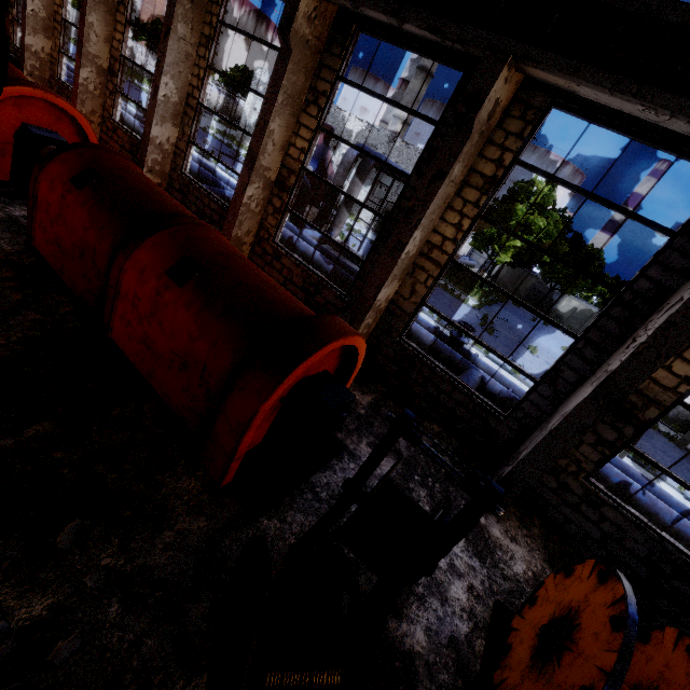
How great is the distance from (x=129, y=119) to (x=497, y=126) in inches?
744

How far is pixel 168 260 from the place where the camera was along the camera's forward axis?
4984 mm

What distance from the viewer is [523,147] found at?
244 inches

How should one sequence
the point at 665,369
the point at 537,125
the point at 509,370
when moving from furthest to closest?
the point at 509,370
the point at 537,125
the point at 665,369

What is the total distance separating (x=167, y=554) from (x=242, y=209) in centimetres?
783

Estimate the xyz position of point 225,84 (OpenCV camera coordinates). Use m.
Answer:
(-22.96, -50.19, 66.50)

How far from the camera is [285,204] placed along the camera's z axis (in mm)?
9125

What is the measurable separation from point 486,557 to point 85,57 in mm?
18236

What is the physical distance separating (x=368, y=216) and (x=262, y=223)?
84.7 ft

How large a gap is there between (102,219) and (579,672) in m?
8.08

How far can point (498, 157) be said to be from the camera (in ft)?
21.0

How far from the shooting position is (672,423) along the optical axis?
23.2 metres

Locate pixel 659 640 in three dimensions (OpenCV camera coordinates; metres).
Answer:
(3.41, 3.21, 3.74)

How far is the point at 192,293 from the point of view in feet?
15.5

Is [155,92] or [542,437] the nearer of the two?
[542,437]

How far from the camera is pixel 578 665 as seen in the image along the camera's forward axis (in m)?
3.13

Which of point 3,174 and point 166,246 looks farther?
point 3,174

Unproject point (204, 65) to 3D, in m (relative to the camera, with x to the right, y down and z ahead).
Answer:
(-4.00, -7.96, 9.81)

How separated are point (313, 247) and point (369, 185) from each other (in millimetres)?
29791

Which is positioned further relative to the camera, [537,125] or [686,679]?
[537,125]

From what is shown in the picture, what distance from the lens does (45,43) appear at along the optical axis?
13805mm

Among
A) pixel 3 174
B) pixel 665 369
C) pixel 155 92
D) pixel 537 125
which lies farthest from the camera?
pixel 155 92

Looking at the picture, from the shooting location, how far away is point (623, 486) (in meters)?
8.86
